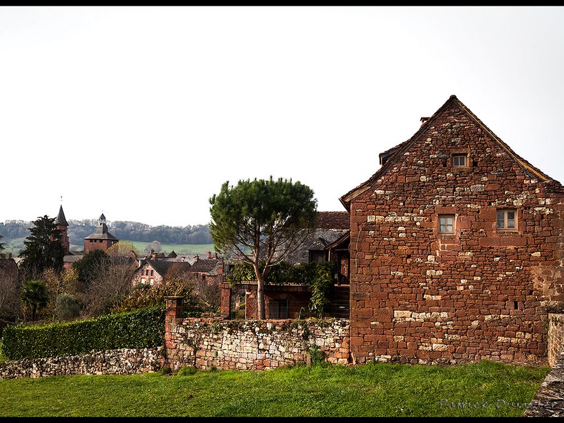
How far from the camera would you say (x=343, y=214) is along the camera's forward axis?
3225 centimetres

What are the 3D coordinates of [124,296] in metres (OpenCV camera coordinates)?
(-14.06, 7.65, 42.20)

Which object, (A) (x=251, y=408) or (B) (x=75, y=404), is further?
(B) (x=75, y=404)

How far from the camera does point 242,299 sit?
128 ft

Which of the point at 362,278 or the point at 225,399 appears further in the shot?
the point at 362,278

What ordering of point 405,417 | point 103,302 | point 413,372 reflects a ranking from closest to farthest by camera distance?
point 405,417 → point 413,372 → point 103,302

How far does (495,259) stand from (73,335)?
18889 millimetres

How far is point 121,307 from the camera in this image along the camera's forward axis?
32.4 meters

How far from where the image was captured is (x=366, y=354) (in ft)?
54.3

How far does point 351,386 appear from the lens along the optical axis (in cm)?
1380

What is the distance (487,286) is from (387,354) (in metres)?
4.20

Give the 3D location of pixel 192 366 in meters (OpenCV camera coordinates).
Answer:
(-3.64, 6.33, 19.22)

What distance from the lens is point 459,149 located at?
16.9 metres

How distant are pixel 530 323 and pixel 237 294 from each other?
94.7 ft

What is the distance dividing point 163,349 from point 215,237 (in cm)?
566

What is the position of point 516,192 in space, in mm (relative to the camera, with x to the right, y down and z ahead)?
(8181, -678, 16448)

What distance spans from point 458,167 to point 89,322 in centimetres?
1768

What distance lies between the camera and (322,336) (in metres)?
17.3

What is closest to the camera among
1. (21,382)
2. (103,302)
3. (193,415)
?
(193,415)

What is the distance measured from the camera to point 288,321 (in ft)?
59.1

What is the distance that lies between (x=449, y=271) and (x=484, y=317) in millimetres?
1911

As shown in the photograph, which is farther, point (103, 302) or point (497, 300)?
point (103, 302)

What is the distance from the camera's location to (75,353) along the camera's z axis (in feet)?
73.2
